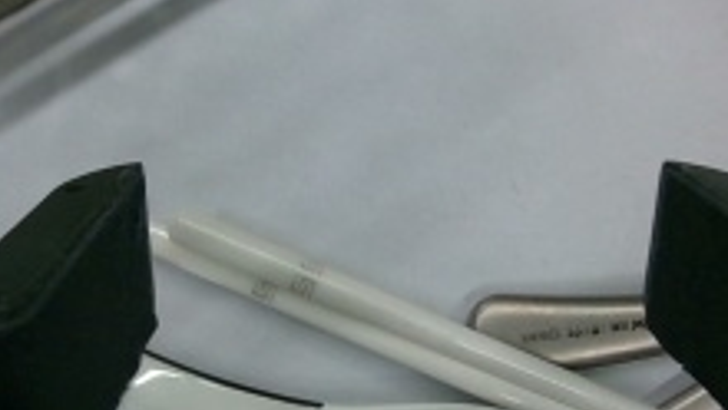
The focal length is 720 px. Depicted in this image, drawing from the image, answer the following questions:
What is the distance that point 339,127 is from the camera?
177 millimetres

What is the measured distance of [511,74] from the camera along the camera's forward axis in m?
0.18

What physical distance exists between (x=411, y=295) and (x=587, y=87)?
6.9 cm

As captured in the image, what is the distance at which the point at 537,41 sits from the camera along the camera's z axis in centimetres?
18.3

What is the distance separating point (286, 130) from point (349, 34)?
29mm

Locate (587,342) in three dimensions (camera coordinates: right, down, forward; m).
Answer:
(0.053, 0.032, 0.174)

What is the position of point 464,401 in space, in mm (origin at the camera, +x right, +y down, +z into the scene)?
(23, 46, 172)

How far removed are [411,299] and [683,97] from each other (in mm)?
87

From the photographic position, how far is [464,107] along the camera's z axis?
180mm

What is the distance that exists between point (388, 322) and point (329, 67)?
0.210 ft

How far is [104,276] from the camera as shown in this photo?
0.265 ft

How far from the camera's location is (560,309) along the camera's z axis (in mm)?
175

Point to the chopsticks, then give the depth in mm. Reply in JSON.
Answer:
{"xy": [421, 338], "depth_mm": 172}

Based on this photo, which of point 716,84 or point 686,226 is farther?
point 716,84

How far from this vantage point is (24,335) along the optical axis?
0.07 m

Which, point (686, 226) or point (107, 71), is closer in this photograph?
point (686, 226)

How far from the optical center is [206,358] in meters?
0.17
